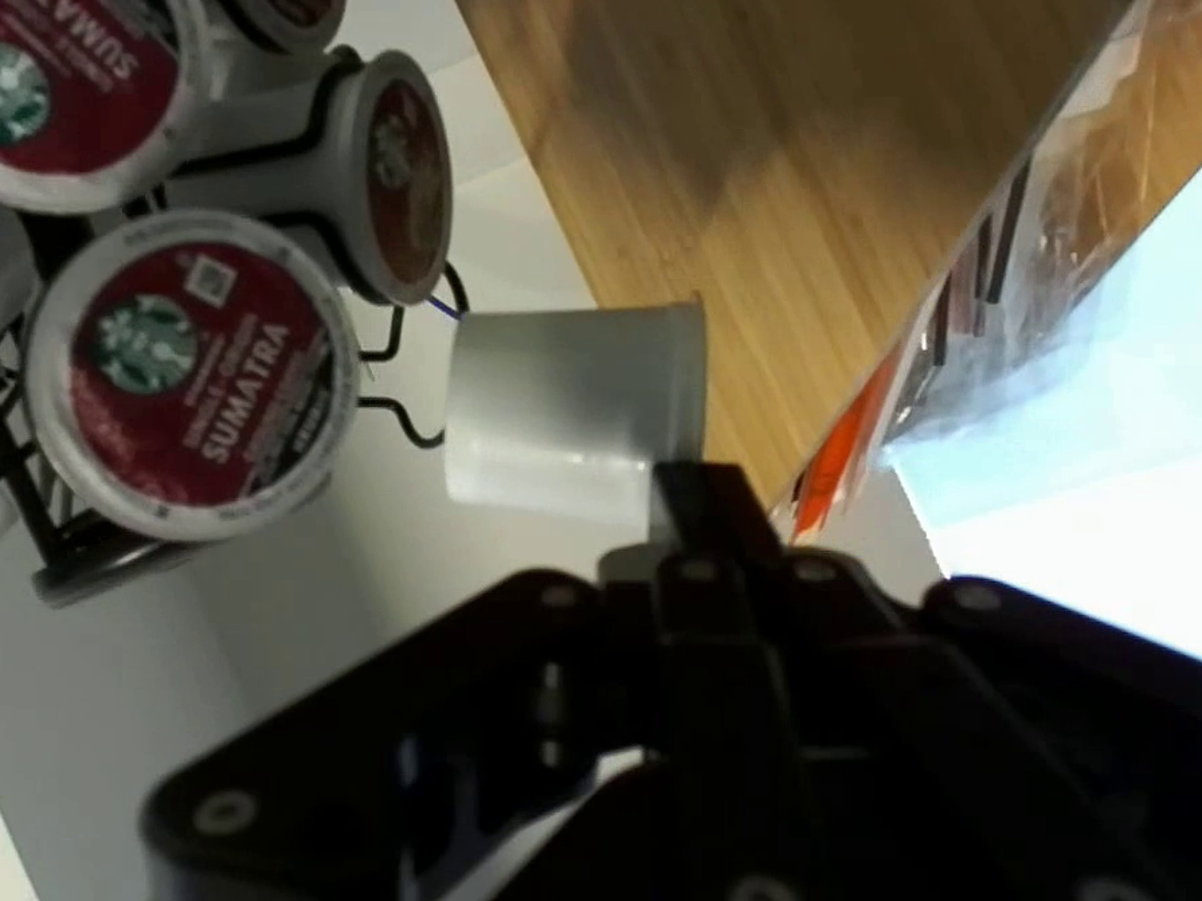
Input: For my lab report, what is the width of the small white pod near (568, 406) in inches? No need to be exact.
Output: 2
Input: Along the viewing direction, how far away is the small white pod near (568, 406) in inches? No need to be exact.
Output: 7
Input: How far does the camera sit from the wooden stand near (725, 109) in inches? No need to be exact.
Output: 10
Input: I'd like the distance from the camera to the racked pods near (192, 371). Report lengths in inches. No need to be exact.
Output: 6
